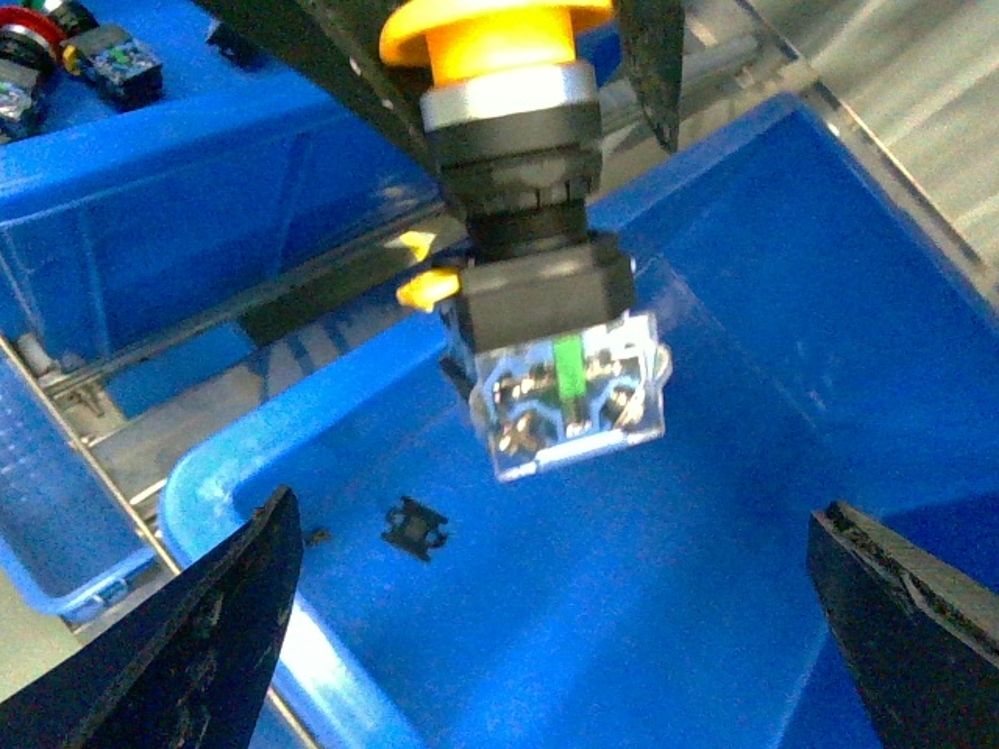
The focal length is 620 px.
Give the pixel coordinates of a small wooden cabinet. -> Small wooden cabinet not found.
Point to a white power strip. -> No white power strip in this image.
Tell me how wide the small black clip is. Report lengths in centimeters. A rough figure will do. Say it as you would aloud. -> Four centimetres.
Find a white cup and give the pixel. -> Not in frame.
